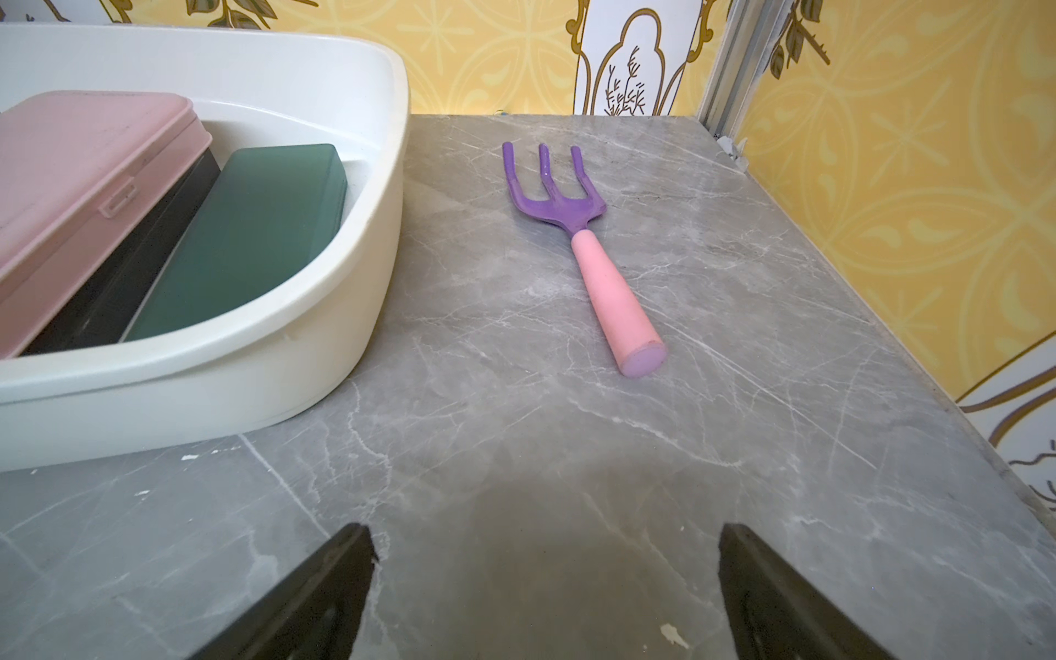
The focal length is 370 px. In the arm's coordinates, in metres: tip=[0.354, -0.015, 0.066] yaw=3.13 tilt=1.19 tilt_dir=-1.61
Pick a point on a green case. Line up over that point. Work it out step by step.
Green case: pixel (265, 221)
Going straight down, the gripper lands at: (526, 591)
Error right in the image ≈ -0.160 m
Error up in the image ≈ 0.165 m
Image right, in the arm's axes = (cos(yaw), sin(yaw)) = (cos(3.13), sin(3.13)) = (-1.000, 0.012)
Image up, in the arm's axes = (-sin(yaw), cos(yaw)) = (-0.012, -1.000)
Move = error right × image right + error up × image up = -0.160 × (-1.000, 0.012) + 0.165 × (-0.012, -1.000) = (0.158, -0.167) m
Goal = tip + move = (0.354, -0.015) + (0.158, -0.167) = (0.512, -0.182) m
Distance to move = √(0.158² + (-0.167)²) = 0.230 m
Lined up before moving (within 0.02 m)? 0.230 ≥ 0.02, so no
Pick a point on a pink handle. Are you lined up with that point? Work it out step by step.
Pink handle: pixel (636, 345)
Going straight down, the gripper lands at: (526, 591)
Error right in the image ≈ 0.053 m
Error up in the image ≈ 0.097 m
Image right, in the arm's axes = (cos(yaw), sin(yaw)) = (cos(3.13), sin(3.13)) = (-1.000, 0.012)
Image up, in the arm's axes = (-sin(yaw), cos(yaw)) = (-0.012, -1.000)
Move = error right × image right + error up × image up = 0.053 × (-1.000, 0.012) + 0.097 × (-0.012, -1.000) = (-0.054, -0.096) m
Goal = tip + move = (0.354, -0.015) + (-0.054, -0.096) = (0.300, -0.111) m
Distance to move = √((-0.054)² + (-0.096)²) = 0.110 m
Lined up (within 0.02 m)? 0.110 ≥ 0.02, so no
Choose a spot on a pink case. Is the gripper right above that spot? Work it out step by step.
Pink case: pixel (97, 152)
Going straight down, the gripper lands at: (526, 591)
Error right in the image ≈ -0.235 m
Error up in the image ≈ 0.169 m
Image right, in the arm's axes = (cos(yaw), sin(yaw)) = (cos(3.13), sin(3.13)) = (-1.000, 0.012)
Image up, in the arm's axes = (-sin(yaw), cos(yaw)) = (-0.012, -1.000)
Move = error right × image right + error up × image up = -0.235 × (-1.000, 0.012) + 0.169 × (-0.012, -1.000) = (0.233, -0.172) m
Goal = tip + move = (0.354, -0.015) + (0.233, -0.172) = (0.587, -0.187) m
Distance to move = √(0.233² + (-0.172)²) = 0.290 m
Lined up (within 0.02 m)? 0.290 ≥ 0.02, so no
